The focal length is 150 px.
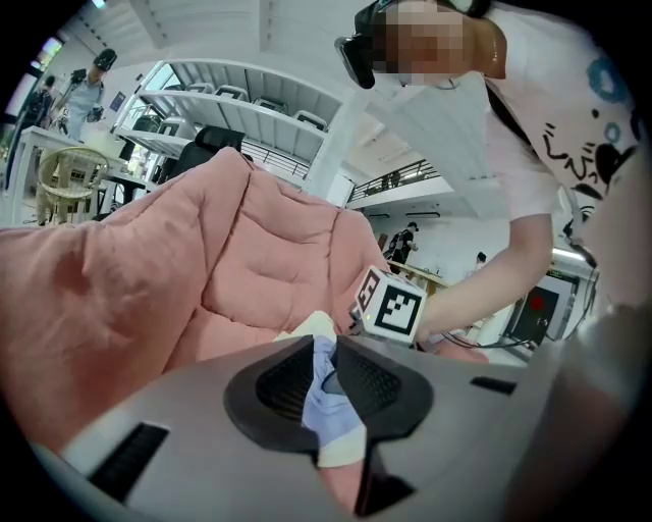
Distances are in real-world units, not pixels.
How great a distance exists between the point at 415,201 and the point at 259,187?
4.305 meters

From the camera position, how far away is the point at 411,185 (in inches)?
140.86

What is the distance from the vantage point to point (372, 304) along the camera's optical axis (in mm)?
167

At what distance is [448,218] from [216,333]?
4998 mm

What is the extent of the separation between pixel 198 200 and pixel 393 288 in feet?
1.350

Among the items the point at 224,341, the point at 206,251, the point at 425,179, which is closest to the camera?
the point at 224,341

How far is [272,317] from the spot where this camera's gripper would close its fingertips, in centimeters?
33.2

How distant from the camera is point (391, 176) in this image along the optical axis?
4.835m

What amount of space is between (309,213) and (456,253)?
417.1cm

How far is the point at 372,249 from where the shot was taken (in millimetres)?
531

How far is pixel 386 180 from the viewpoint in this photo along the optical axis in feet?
16.538

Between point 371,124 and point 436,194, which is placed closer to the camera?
point 436,194

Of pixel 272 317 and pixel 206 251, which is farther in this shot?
pixel 272 317

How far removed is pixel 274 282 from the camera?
44.4 cm

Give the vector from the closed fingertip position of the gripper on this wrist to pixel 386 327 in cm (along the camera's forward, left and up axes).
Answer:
(5.0, -6.2, -2.1)

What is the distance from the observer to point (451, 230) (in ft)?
10.942

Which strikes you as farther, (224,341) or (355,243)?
(355,243)

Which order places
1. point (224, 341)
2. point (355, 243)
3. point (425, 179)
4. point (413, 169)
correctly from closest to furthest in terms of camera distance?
point (224, 341)
point (355, 243)
point (425, 179)
point (413, 169)

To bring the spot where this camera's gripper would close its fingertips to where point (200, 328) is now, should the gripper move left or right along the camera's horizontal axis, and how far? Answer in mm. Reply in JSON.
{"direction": "left", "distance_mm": 232}

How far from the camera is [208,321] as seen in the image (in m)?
0.254

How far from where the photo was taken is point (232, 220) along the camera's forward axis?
1.323 feet

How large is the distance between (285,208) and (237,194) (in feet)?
0.522

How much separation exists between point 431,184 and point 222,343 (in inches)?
170.31

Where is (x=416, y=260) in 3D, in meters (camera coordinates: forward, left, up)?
(4.121, -2.672, 0.035)

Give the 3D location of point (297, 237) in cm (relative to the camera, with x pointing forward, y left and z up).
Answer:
(52.7, 9.1, 8.5)

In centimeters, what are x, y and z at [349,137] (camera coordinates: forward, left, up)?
(145.4, -28.9, 140.0)

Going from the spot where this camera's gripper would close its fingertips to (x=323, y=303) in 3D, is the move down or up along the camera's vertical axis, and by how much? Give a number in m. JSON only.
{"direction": "down", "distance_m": 0.081}
